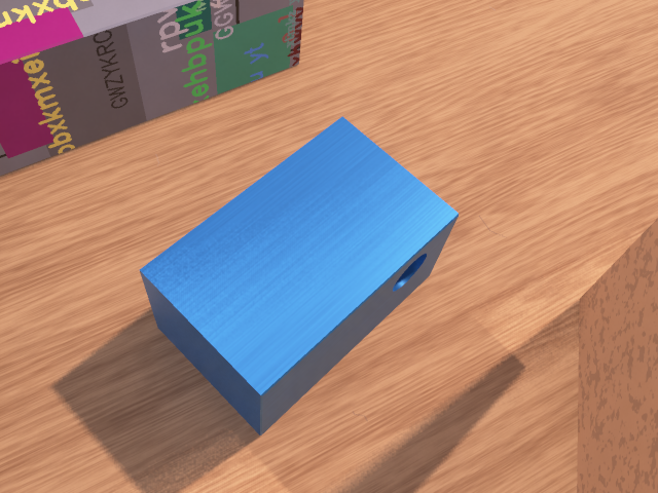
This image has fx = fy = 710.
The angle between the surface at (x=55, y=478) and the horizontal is 0°.
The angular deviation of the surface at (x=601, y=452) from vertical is 0°.
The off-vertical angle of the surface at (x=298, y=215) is 90°.
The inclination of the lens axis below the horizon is 61°.
